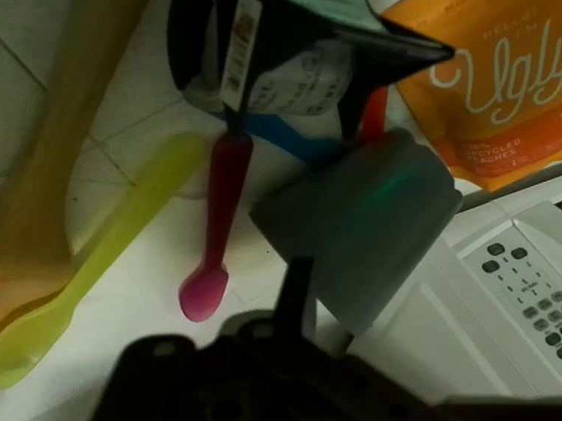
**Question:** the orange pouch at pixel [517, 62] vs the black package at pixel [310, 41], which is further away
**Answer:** orange pouch

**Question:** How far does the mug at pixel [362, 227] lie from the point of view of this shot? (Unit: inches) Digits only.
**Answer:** 10.8

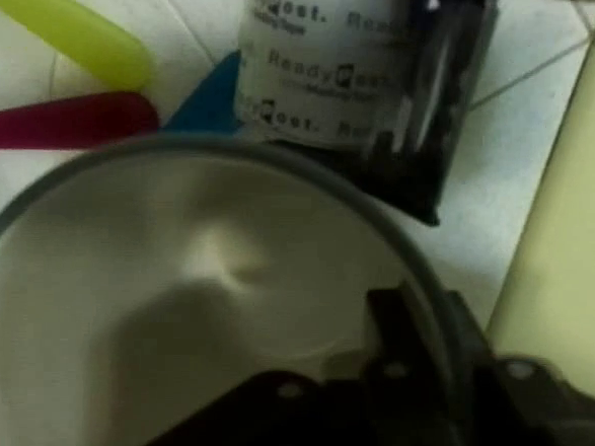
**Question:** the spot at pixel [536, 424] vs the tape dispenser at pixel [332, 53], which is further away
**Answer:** tape dispenser at pixel [332, 53]

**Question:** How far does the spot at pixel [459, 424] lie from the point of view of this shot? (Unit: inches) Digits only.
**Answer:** 5.0

